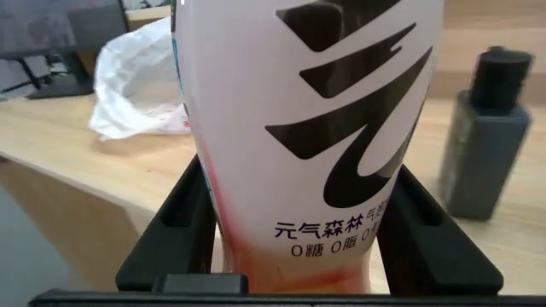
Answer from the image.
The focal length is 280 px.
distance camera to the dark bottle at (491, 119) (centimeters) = 20.0
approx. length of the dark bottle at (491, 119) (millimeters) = 142
